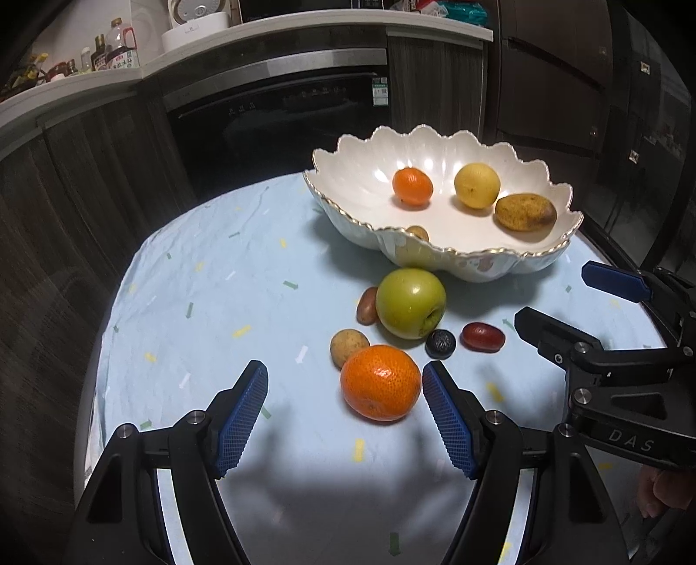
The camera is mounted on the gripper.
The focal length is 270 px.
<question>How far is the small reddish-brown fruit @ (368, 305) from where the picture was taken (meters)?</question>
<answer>0.195 meters</answer>
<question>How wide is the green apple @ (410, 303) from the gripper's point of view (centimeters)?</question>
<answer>4.8 centimeters</answer>
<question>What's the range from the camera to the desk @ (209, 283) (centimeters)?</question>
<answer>24.1 centimeters</answer>
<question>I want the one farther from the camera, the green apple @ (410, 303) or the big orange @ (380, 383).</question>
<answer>the green apple</answer>
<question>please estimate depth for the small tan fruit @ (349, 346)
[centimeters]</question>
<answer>16.5 centimeters</answer>
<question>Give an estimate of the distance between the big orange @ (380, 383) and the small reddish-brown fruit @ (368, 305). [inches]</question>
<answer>3.0 inches</answer>
